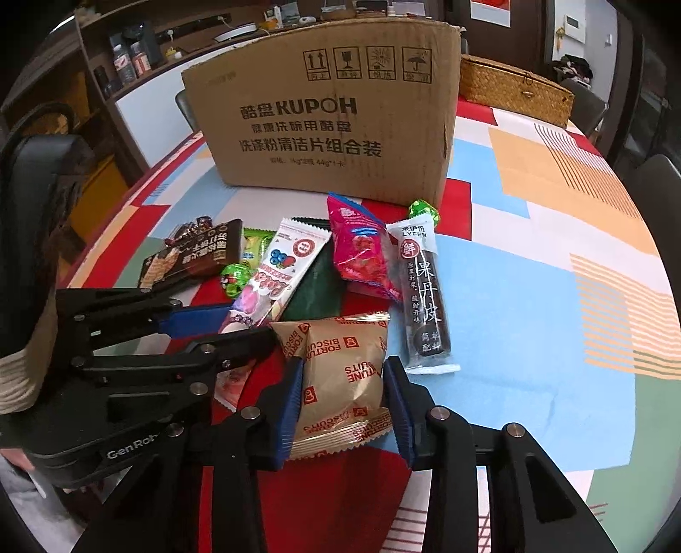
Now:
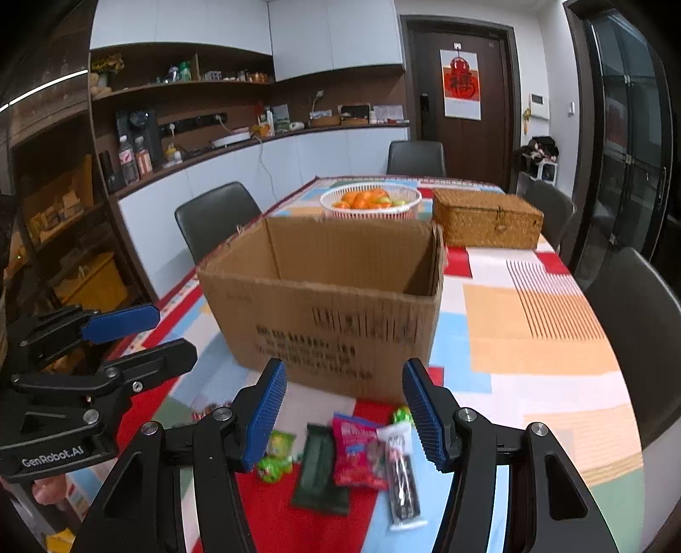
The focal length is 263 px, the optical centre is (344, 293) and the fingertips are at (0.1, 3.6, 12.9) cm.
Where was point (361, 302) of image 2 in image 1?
[359, 31]
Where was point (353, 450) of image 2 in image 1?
[359, 232]
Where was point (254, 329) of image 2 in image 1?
[239, 115]
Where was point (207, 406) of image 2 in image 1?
[185, 231]
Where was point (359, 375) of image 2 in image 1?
[363, 149]
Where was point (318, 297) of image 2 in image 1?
[309, 34]
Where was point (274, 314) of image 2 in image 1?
[260, 81]
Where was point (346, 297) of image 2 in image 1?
[341, 26]
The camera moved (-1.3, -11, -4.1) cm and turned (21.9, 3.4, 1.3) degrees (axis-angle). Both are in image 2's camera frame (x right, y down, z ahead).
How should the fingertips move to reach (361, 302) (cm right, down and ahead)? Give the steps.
Same point in image 1: (359, 31)
Lens distortion: too large to triangulate
Depth by eye ≈ 18.1 cm
Right of the camera = (x - centre x) · depth / focal length = (361 - 344) · 18.1 / 263 = 1.2 cm
Down from the camera = (y - centre y) · depth / focal length = (302 - 293) · 18.1 / 263 = 0.6 cm
From the fingertips = (right, down, depth) - fingertips = (1.2, 0.6, 18.1) - (0.1, 3.6, 12.9) = (1.1, -3.0, 5.2) cm
Would the fingertips close on that exact spot? no
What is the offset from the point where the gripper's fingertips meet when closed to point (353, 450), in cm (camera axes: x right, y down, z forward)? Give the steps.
Same point in image 1: (359, 232)
Lens distortion: too large to triangulate
Depth by eye ≈ 19.5 cm
Right of the camera ≈ 0.8 cm
Down from the camera ≈ 13.4 cm
From the fingertips = (right, down, depth) - fingertips = (0.8, 13.4, 19.5) - (0.1, 3.6, 12.9) = (0.7, 9.8, 6.6) cm
Would the fingertips close on that exact spot? no
